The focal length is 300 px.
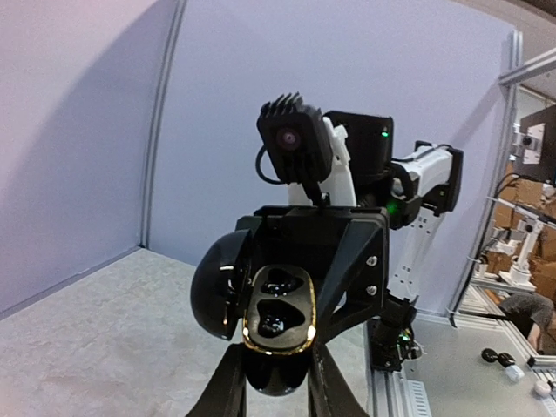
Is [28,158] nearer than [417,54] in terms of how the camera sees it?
Yes

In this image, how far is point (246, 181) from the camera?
2.762 feet

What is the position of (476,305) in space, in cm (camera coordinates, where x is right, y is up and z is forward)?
(71.9, -35.3, 87.5)

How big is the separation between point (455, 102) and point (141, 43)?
0.882 metres

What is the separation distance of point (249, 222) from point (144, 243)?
87.7 centimetres

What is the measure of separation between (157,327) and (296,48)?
0.777 m

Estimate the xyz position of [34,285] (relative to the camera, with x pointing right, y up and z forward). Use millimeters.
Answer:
(-561, -180, 509)

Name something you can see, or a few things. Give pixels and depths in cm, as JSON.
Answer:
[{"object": "black charging case", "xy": [278, 314], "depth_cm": 8.9}]

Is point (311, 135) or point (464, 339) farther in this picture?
point (464, 339)

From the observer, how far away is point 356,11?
68.0 centimetres

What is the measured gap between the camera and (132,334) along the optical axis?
50.1cm

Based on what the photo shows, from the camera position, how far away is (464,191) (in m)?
0.709

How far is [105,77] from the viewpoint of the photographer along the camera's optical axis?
0.602 meters

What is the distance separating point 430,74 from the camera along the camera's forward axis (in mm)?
671

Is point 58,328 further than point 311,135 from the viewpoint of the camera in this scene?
Yes

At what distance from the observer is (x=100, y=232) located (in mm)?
730

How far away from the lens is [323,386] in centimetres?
6.8

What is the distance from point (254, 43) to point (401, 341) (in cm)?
86.9
